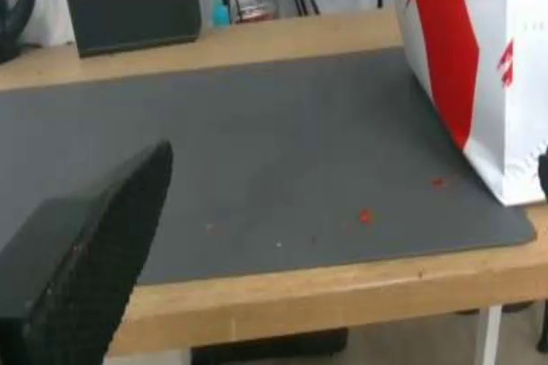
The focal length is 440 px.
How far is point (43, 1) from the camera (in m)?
0.83
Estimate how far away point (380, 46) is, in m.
0.65
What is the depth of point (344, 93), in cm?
50.0
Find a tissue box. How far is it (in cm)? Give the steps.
Location: (146, 8)
Opposite edges: (71, 18), (199, 0)
Size in the image = √((199 - 71)² + (18 - 0)²) = 129 px
Physical size ≈ 21.0 cm
Distance from the camera = focal length · physical size / size in the image = 440 · 21.0 / 129 = 71.6 cm
